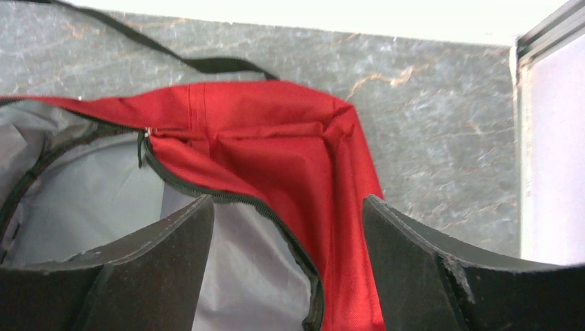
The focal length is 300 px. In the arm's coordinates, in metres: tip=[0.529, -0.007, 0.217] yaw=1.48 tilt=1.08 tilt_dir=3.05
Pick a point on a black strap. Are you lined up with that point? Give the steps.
Black strap: at (210, 65)
Where the gripper would land if lowered straight down: (289, 212)
Offset right in the image: about -0.101 m
Offset up in the image: about 0.185 m
Image right, in the arm's axes = (cos(yaw), sin(yaw)) = (cos(1.48), sin(1.48)) = (0.091, 0.996)
Image up, in the arm's axes = (-sin(yaw), cos(yaw)) = (-0.996, 0.091)
Move = offset right * image right + offset up * image up = -0.101 * (0.091, 0.996) + 0.185 * (-0.996, 0.091) = (-0.193, -0.084) m
Goal = tip + move = (0.529, -0.007) + (-0.193, -0.084) = (0.336, -0.091) m
Distance to move = sqrt((-0.193)^2 + (-0.084)^2) = 0.210 m
Lined up (within 0.02 m)? 0.210 >= 0.02, so no
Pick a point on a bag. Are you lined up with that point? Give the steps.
Bag: at (185, 189)
Where the gripper would land if lowered straight down: (289, 212)
Offset right in the image: about -0.104 m
Offset up in the image: about 0.022 m
Image right, in the arm's axes = (cos(yaw), sin(yaw)) = (cos(1.48), sin(1.48)) = (0.091, 0.996)
Image up, in the arm's axes = (-sin(yaw), cos(yaw)) = (-0.996, 0.091)
Move = offset right * image right + offset up * image up = -0.104 * (0.091, 0.996) + 0.022 * (-0.996, 0.091) = (-0.031, -0.102) m
Goal = tip + move = (0.529, -0.007) + (-0.031, -0.102) = (0.498, -0.109) m
Distance to move = sqrt((-0.031)^2 + (-0.102)^2) = 0.107 m
Lined up (within 0.02 m)? 0.107 >= 0.02, so no
